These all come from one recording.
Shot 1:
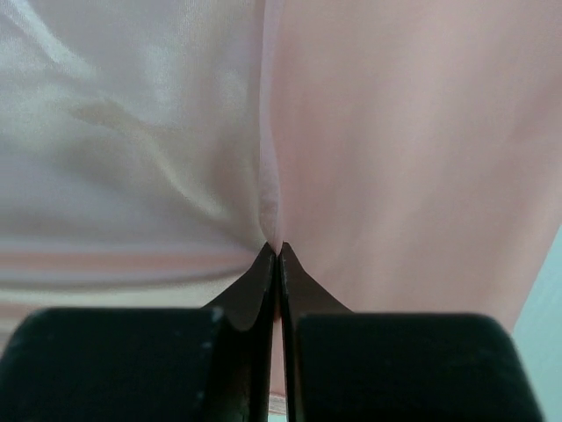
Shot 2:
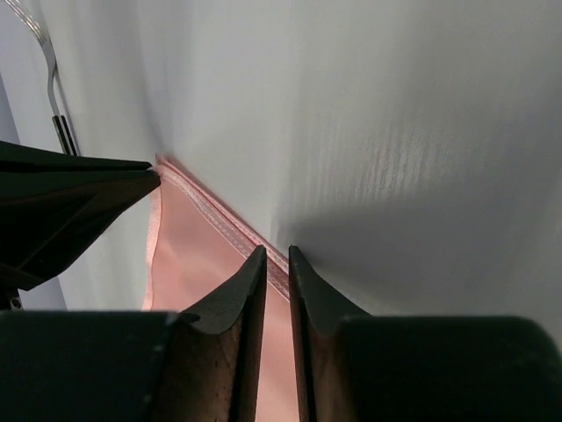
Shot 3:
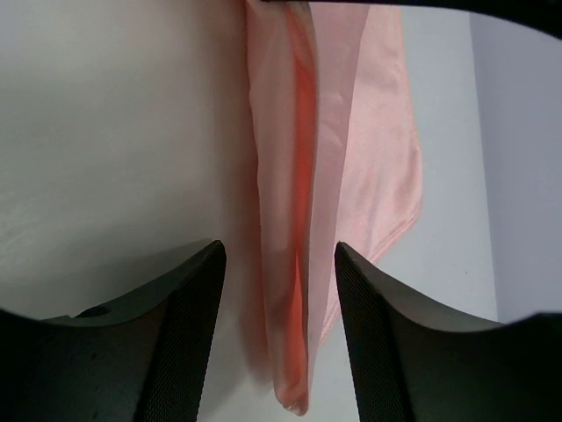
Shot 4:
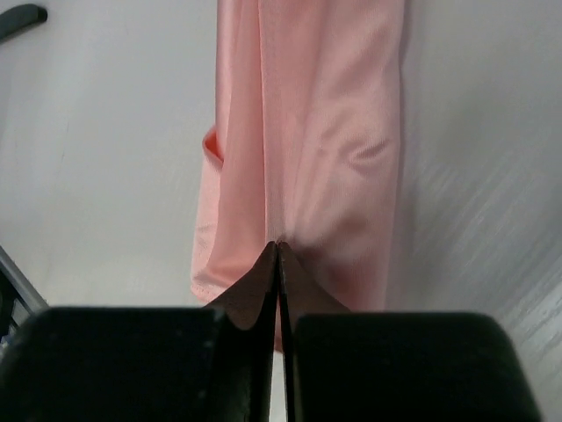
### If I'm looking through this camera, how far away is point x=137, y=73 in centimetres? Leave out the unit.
19.7

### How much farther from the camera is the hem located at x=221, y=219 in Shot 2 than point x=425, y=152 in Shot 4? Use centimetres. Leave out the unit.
5.5

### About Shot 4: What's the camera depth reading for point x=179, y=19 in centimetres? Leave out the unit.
17.7

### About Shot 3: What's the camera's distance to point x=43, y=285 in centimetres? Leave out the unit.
10.1

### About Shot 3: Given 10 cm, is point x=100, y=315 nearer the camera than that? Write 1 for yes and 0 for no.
1

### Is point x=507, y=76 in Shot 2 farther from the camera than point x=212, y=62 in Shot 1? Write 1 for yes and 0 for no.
0

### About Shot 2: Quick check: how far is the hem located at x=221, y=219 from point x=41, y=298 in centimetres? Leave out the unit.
62.4

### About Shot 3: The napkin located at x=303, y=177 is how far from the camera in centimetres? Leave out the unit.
16.1

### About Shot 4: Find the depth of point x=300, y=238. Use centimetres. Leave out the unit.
13.9

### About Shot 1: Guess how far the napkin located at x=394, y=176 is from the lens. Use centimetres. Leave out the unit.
14.6

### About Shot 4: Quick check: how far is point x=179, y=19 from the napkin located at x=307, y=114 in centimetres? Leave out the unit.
9.5

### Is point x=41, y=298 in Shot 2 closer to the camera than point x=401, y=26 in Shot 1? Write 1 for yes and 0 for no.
0

